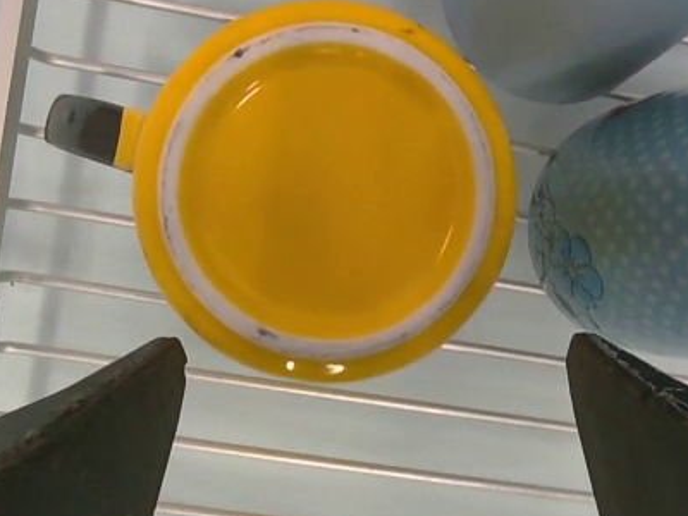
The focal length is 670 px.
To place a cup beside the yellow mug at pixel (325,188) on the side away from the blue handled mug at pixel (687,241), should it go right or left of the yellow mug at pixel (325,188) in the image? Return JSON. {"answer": "left"}
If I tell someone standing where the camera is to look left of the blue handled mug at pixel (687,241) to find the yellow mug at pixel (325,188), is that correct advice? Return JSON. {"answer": "yes"}
